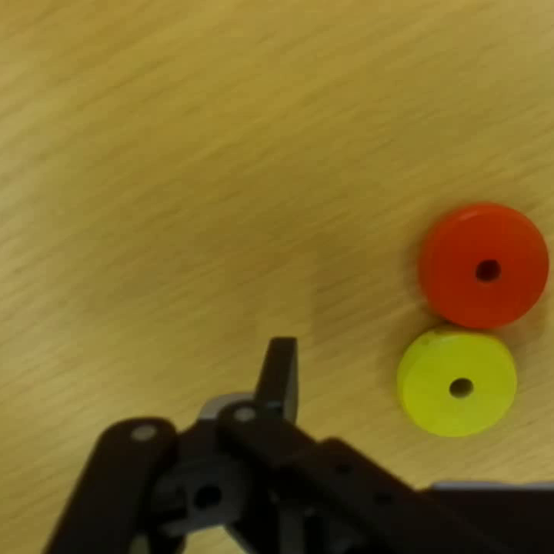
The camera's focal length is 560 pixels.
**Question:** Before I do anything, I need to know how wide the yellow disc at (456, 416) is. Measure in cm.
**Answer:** 3.7

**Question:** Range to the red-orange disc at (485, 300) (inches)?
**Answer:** 6.4

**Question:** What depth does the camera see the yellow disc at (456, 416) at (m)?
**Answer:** 0.176

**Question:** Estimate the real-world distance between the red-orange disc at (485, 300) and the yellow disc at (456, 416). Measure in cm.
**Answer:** 4.0

